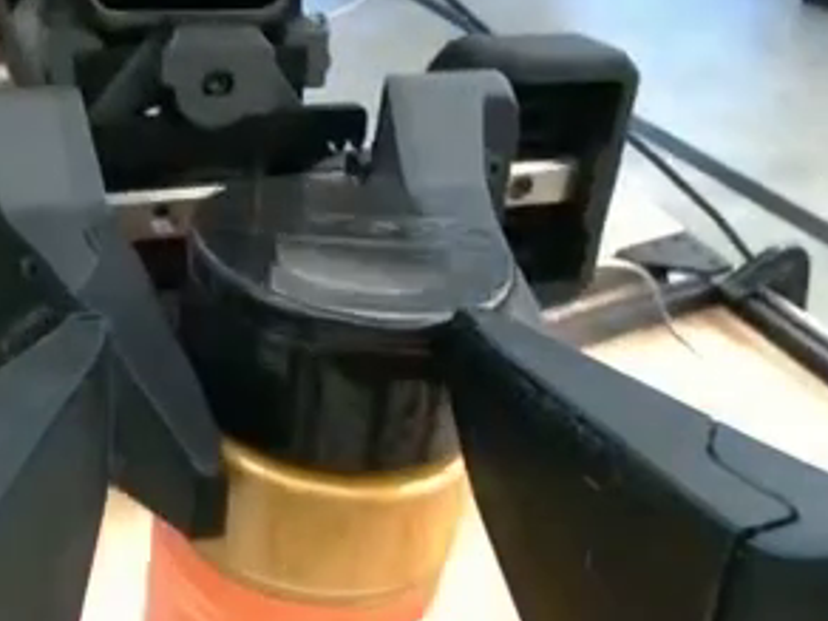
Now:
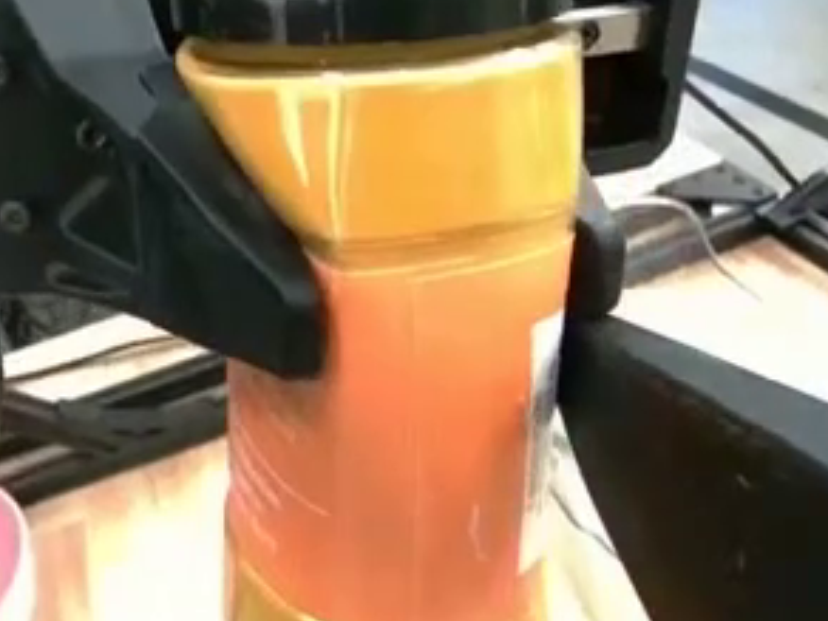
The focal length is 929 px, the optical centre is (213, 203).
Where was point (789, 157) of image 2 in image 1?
[746, 232]
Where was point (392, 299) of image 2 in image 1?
moved
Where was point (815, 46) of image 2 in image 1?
[778, 130]
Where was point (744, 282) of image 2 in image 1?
[695, 347]
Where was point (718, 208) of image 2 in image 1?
[675, 275]
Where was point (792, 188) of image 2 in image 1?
[746, 261]
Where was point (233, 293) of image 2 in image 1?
moved
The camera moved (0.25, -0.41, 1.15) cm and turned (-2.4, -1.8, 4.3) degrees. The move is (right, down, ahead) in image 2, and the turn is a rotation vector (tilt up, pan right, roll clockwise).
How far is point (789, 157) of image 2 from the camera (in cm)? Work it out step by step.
Same point in image 1: (746, 232)
Lens distortion: small
Corrected for the turn = (746, 232) rotated by (2.4, 1.8, -4.3) degrees = (785, 151)
Disparity in y = 151 − 157 = -6 px, too small to triangulate
Depth ≈ 217.1 cm
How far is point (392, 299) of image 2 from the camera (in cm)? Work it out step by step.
Same point in image 1: it moved, so can't triangulate
Depth ≈ 9.5 cm
